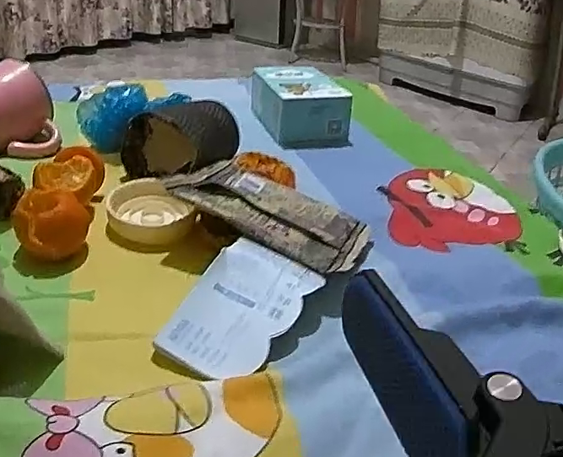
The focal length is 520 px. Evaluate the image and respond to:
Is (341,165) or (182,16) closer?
(341,165)

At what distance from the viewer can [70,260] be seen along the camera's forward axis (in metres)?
0.30

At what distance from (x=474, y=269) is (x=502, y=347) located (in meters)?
0.08

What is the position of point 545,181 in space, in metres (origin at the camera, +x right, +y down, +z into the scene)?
(0.232, -0.028, 0.409)

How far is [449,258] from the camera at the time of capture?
1.117 feet

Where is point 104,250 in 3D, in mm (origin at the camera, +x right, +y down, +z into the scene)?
(-110, 15, 314)

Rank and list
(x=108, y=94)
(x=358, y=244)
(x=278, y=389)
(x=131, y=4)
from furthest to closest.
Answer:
(x=131, y=4) → (x=108, y=94) → (x=358, y=244) → (x=278, y=389)

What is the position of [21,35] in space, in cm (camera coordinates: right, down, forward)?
(-126.9, -95.1, 222.6)

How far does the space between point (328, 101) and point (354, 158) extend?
2.29 inches

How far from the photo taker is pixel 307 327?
0.28m

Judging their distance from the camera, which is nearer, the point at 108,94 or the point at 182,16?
the point at 108,94

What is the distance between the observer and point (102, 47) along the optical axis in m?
2.68

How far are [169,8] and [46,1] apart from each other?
785 mm

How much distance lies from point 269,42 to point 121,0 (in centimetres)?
89.9

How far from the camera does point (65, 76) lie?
2.20 meters

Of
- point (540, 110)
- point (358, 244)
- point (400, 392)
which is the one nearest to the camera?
point (400, 392)

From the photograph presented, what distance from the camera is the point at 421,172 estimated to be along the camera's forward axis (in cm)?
45.1

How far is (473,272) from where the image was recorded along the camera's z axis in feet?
1.07

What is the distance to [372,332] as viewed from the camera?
0.350 feet

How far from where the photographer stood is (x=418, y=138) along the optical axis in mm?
523

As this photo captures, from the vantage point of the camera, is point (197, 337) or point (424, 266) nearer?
point (197, 337)

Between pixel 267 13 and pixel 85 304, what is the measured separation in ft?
9.55

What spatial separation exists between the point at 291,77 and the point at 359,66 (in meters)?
2.27
